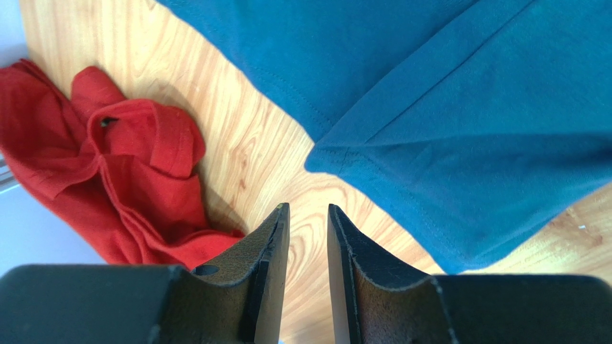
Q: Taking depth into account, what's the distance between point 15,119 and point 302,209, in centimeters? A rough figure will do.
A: The straight-line distance between point 15,119 and point 302,209 is 28 centimeters.
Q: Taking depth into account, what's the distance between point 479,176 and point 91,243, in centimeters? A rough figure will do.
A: The straight-line distance between point 479,176 and point 91,243 is 33 centimeters.
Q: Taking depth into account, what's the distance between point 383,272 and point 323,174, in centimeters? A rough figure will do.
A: The straight-line distance between point 383,272 and point 323,174 is 14 centimeters.
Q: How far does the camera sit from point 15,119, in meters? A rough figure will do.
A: In this image, the depth of point 15,119 is roughly 0.28 meters.
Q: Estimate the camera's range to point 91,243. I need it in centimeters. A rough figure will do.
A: In this image, the depth of point 91,243 is roughly 29 centimeters.
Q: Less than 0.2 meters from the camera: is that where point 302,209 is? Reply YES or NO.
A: NO
